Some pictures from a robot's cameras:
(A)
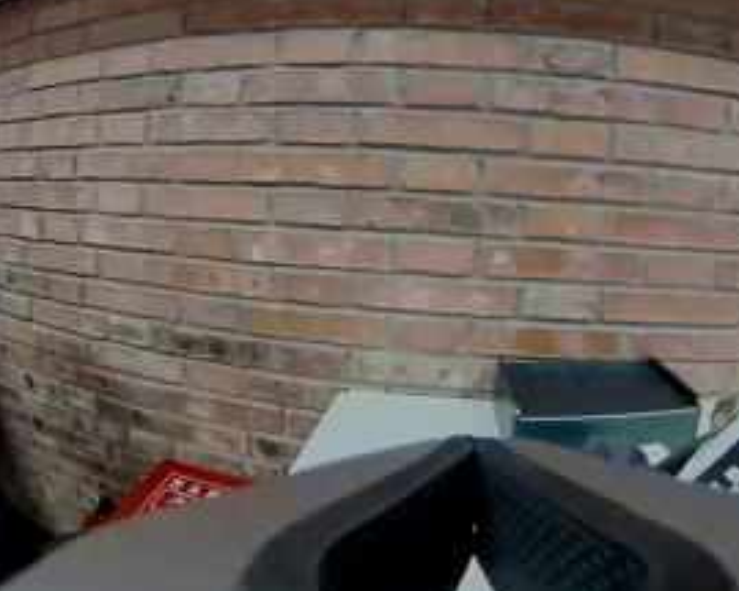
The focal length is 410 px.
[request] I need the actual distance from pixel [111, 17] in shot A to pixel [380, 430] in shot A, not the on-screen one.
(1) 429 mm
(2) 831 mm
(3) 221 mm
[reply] 2
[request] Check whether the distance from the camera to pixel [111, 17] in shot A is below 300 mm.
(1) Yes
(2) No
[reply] 2
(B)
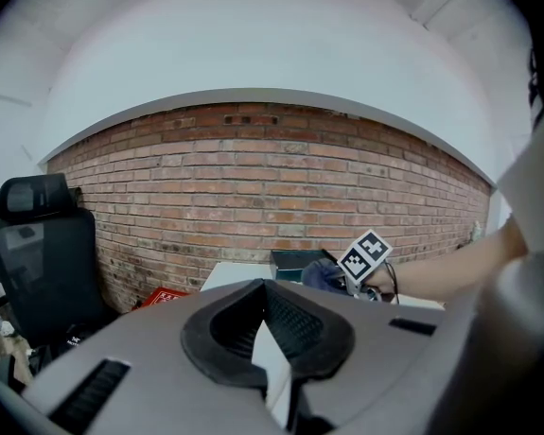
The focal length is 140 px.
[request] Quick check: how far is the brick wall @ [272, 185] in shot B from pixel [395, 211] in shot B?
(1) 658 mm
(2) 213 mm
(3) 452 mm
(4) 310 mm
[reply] 1
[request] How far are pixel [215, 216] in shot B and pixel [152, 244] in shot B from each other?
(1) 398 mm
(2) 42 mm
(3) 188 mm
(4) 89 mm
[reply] 1
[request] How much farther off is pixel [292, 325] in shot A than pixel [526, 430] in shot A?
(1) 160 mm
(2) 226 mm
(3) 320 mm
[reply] 2
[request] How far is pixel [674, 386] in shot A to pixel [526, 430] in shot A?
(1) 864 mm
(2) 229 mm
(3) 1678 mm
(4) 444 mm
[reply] 2
